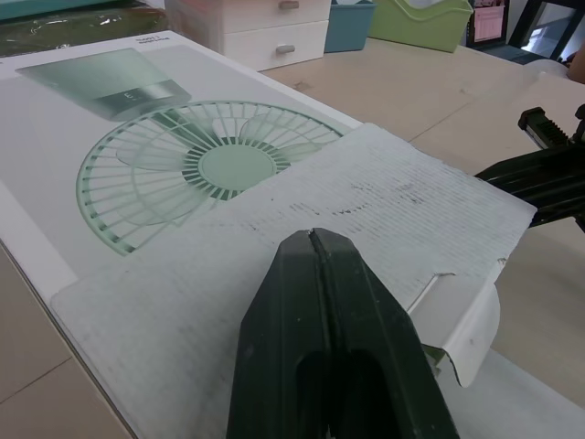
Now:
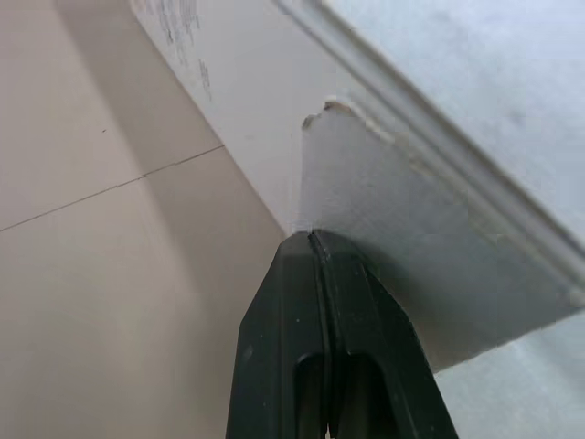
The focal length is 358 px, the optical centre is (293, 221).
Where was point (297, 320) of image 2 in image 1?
on the gripper
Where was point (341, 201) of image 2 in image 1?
out of view
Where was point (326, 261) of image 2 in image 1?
on the gripper
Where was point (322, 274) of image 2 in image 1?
on the gripper
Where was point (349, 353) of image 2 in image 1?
on the gripper
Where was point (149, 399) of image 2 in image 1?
out of view
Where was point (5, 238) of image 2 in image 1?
out of view
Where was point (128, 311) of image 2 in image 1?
out of view
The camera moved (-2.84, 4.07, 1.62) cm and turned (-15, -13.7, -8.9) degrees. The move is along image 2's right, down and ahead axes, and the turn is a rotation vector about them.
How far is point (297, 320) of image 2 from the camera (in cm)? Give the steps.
Same point in image 1: it moves with the camera, so can't triangulate
Depth by eye: about 6.2 cm
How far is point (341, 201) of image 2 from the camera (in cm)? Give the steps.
Same point in image 1: out of view, so can't triangulate
Depth by eye: about 8.1 cm
